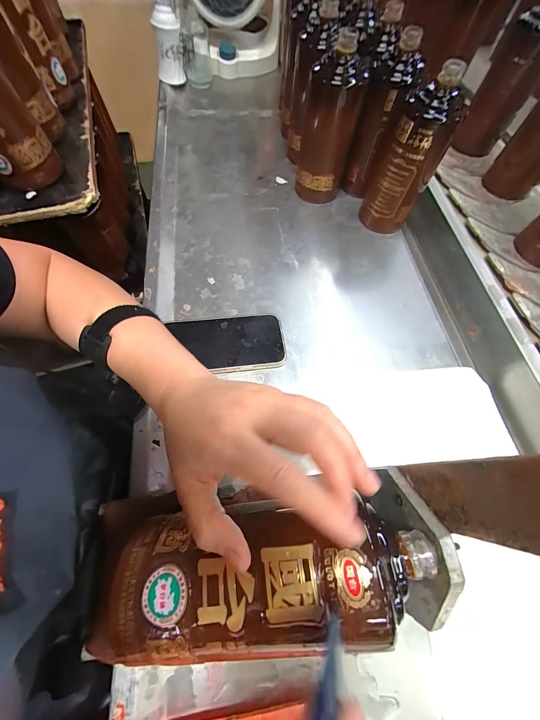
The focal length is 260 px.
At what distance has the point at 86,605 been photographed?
210mm

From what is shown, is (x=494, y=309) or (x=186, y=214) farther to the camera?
(x=186, y=214)

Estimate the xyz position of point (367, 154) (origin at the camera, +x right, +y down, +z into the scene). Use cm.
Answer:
(16.0, -33.7, 43.4)

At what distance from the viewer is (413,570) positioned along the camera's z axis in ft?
0.523

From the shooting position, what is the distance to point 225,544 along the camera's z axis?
0.463ft

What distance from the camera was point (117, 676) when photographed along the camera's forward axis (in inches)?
8.37

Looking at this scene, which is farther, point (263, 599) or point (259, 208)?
point (259, 208)

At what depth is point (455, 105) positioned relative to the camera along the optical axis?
32.0cm

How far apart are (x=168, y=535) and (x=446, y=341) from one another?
15.69 inches

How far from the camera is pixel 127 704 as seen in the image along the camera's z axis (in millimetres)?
206

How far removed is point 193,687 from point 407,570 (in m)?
0.210

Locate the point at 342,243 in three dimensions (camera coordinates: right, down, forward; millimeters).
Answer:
(121, -197, 444)

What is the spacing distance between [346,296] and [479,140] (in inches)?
16.14

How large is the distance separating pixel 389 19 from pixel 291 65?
27.8cm

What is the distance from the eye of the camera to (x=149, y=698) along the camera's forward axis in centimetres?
20.9

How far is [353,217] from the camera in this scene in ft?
1.532

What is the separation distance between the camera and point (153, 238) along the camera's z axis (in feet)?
1.329

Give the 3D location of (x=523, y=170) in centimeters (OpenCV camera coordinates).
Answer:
(41.1, -30.8, 42.8)

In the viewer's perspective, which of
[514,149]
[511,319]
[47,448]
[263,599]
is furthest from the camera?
[514,149]

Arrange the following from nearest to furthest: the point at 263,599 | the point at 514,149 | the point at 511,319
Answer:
the point at 263,599, the point at 511,319, the point at 514,149

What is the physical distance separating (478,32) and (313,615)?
2.977ft

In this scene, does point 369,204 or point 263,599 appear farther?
point 369,204

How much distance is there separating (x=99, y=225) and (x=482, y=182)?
0.656 meters
